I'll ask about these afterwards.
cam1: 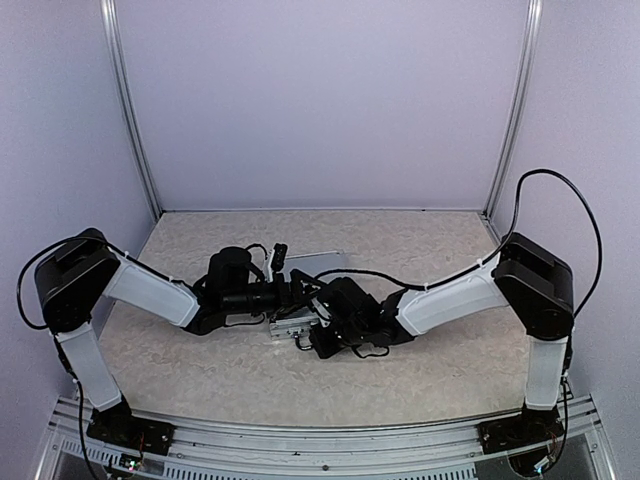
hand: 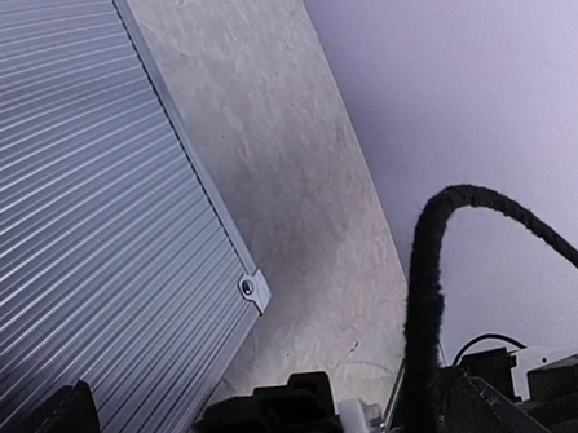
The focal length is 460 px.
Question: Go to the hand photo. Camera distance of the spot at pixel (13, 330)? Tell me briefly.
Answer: Roughly 0.096 m from the viewpoint.

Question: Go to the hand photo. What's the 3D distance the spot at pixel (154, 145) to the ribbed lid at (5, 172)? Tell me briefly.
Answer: roughly 0.064 m

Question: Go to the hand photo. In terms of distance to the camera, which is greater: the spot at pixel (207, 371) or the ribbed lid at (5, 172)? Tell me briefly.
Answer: Farther: the spot at pixel (207, 371)

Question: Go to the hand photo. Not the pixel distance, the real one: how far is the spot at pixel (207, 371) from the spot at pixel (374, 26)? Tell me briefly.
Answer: Looks like 0.617 m.

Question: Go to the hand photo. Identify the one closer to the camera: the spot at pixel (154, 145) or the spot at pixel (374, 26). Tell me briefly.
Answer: The spot at pixel (154, 145) is the nearer one.

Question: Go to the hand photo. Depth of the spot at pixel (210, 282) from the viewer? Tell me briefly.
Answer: Roughly 0.169 m.

